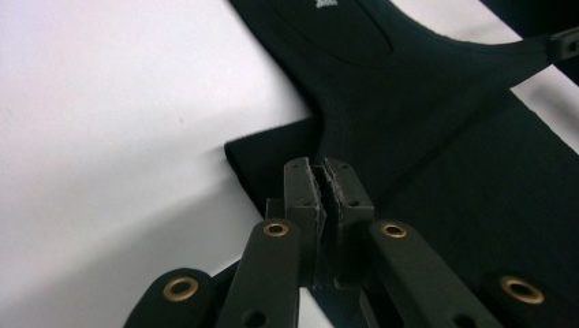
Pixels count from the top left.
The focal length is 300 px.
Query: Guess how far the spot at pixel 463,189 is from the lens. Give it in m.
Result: 0.226 meters
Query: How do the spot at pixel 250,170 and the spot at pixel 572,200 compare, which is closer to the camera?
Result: the spot at pixel 250,170
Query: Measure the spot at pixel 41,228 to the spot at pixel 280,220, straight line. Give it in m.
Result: 0.098 meters
